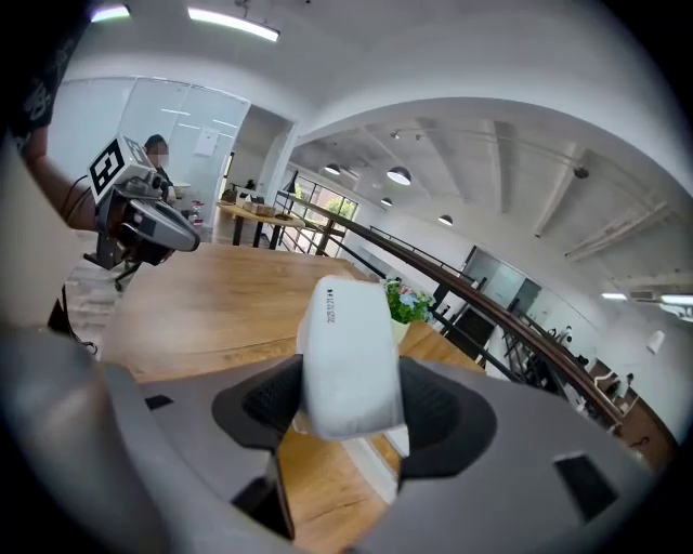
Q1. How much distance lies between the spot at <436, 169> and the spot at <421, 158>, point to point?
A: 0.3 m
B: 1.3 m
C: 2.8 m
D: 0.6 m
A1. D

Q2. Checking: how far is the spot at <363, 173> from my camera right now?
A: 3.0 m
B: 5.9 m
C: 1.5 m
D: 0.8 m
A2. B

Q3. Say which is nearer to the lens: the spot at <436, 169> or the spot at <447, 261>.
A: the spot at <447, 261>
B: the spot at <436, 169>
A3. B

Q4. Is the separation between the spot at <227, 184> and the camera under 3 m?
A: Yes
B: No
A4. B

Q5. From where this photo was taken, how far away is the spot at <427, 347>?
A: 0.5 m
B: 1.1 m
A5. A

